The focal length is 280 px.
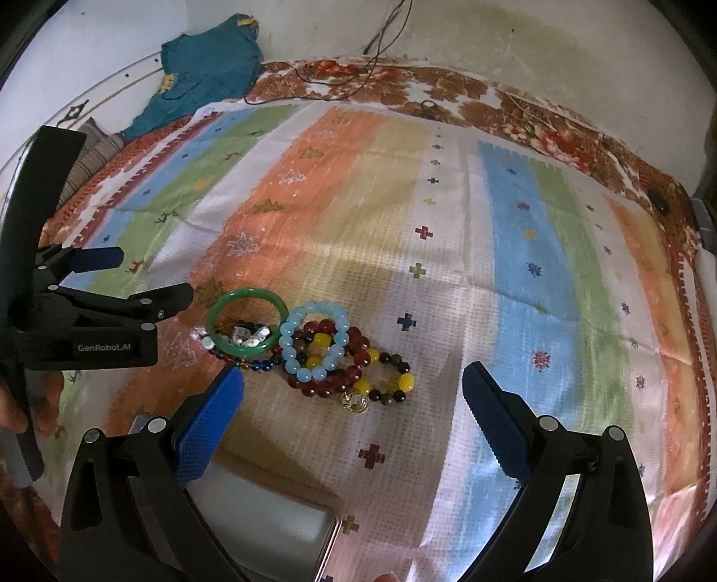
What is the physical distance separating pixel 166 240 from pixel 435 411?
1.158 feet

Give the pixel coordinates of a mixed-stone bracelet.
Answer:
(249, 336)

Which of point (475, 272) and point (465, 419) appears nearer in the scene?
point (465, 419)

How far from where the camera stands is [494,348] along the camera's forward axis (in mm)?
222

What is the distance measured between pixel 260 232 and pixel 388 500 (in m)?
0.29

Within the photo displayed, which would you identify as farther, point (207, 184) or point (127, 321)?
point (207, 184)

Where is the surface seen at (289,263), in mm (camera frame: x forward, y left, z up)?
(272, 69, 30)

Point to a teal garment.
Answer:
[206, 63]

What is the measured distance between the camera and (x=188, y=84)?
0.52 metres

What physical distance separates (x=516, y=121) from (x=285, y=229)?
2.089 ft

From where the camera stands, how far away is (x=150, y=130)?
513mm

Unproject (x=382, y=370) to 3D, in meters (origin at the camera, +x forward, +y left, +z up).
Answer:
(0.213, -0.019, -0.062)

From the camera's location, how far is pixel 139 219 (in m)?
0.31

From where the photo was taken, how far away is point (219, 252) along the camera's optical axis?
27.9cm

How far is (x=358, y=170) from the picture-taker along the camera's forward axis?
362 mm

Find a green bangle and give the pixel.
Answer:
(251, 293)

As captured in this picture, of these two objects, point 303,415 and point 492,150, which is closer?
point 303,415

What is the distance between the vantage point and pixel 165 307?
0.415 feet

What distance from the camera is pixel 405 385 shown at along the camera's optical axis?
200 millimetres

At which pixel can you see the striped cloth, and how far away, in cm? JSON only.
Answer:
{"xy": [516, 251], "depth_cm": 28.8}

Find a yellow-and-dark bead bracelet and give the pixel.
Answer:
[395, 383]

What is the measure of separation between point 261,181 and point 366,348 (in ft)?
0.91

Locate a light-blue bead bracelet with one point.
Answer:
(291, 354)
